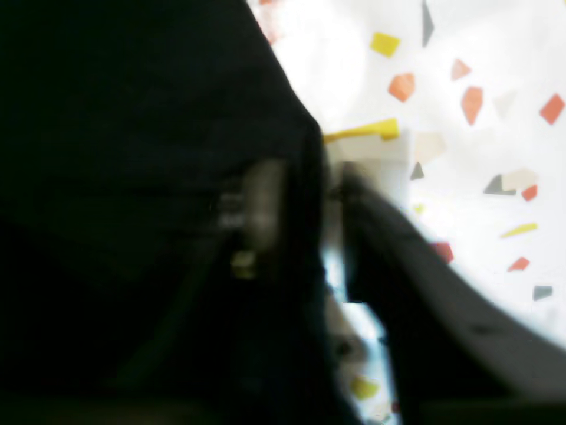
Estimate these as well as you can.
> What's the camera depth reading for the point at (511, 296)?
It's about 12.1 centimetres away.
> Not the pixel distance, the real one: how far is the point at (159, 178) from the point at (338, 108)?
Around 6.4 centimetres.
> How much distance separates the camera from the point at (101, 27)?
9.9 centimetres.
